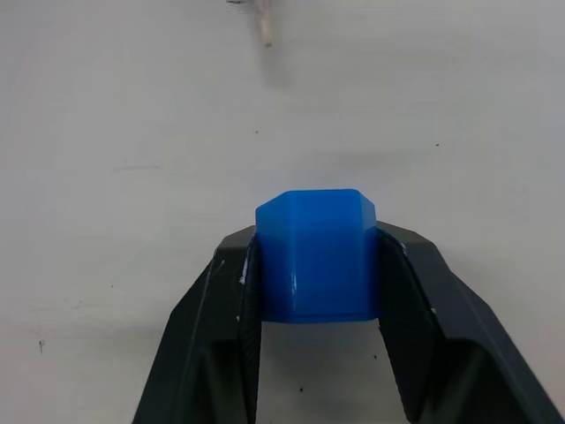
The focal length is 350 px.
Estimate the distance between the camera and the spot at [93, 376]. (Unit: inches) Tell me briefly.

It's about 3.6 inches away.

Let me know the depth of the spot at [415, 277]. (Unit: inches) Tell me briefly.

2.6 inches.

What's the z-distance of the spot at [304, 402] from the camera? (Unit: inches) Tell me briefly.

Approximately 3.2 inches.

Report the depth value at the spot at [320, 408]. (Unit: inches) Tell me briefly.

Maybe 3.1 inches.

Estimate, in the real 3D scene, the distance from the spot at [336, 296] to the spot at [353, 196]. (Unit: inches) Tell me briefly.

It's about 0.9 inches.

